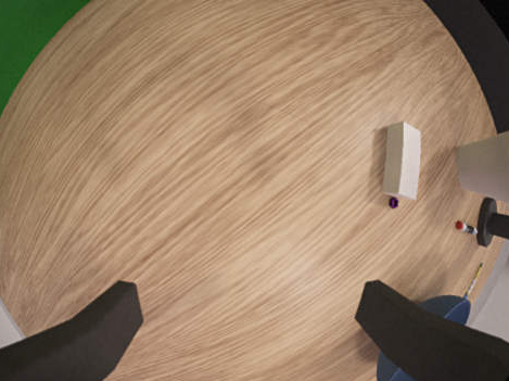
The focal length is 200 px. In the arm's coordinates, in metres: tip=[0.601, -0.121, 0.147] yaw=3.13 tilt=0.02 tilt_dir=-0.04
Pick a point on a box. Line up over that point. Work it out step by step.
Box: pixel (402, 161)
Going straight down, the gripper lands at: (246, 246)
Offset right in the picture: about 0.128 m
Offset up in the picture: about 0.077 m
Picture right, in the arm's axes = (cos(yaw), sin(yaw)) = (cos(3.13), sin(3.13)) = (-1.000, 0.012)
Picture up, in the arm's axes = (-sin(yaw), cos(yaw)) = (-0.012, -1.000)
Move = offset right * picture right + offset up * picture up = 0.128 * (-1.000, 0.012) + 0.077 * (-0.012, -1.000) = (-0.129, -0.075) m
Target = tip + move = (0.601, -0.121) + (-0.129, -0.075) = (0.472, -0.196) m
Length of the move = sqrt((-0.129)^2 + (-0.075)^2) = 0.149 m
Already lined up (within 0.02 m)? 0.149 >= 0.02, so no
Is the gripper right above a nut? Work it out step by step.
Nut: pixel (395, 203)
Going straight down, the gripper lands at: (246, 246)
Offset right in the picture: about 0.144 m
Offset up in the picture: about 0.040 m
Picture right, in the arm's axes = (cos(yaw), sin(yaw)) = (cos(3.13), sin(3.13)) = (-1.000, 0.012)
Picture up, in the arm's axes = (-sin(yaw), cos(yaw)) = (-0.012, -1.000)
Move = offset right * picture right + offset up * picture up = 0.144 * (-1.000, 0.012) + 0.040 * (-0.012, -1.000) = (-0.144, -0.038) m
Target = tip + move = (0.601, -0.121) + (-0.144, -0.038) = (0.457, -0.159) m
Length of the move = sqrt((-0.144)^2 + (-0.038)^2) = 0.149 m
Lined up (within 0.02 m)? 0.149 >= 0.02, so no
